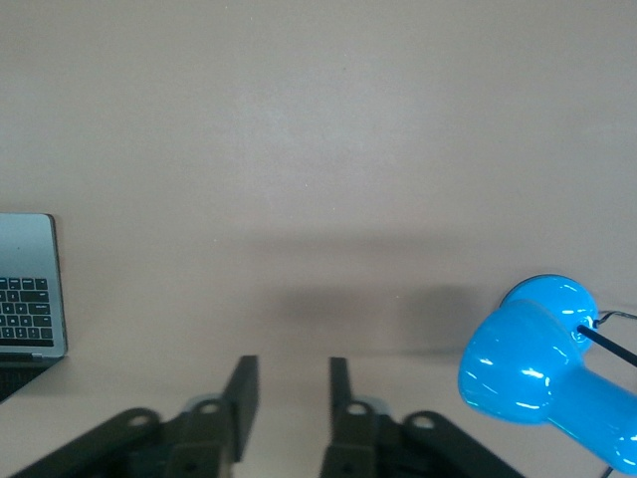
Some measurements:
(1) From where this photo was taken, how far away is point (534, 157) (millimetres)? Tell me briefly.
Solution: It's roughly 511 millimeters from the lens.
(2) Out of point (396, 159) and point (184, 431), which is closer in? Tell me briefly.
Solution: point (184, 431)
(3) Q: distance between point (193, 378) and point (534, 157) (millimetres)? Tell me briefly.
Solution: It comes to 574 millimeters.
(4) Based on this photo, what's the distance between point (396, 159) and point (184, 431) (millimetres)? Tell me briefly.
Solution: I get 459 millimeters.
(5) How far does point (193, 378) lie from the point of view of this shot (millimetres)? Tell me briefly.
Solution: 571 millimeters or so.
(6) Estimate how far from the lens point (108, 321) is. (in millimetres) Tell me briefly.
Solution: Looks like 558 millimeters.
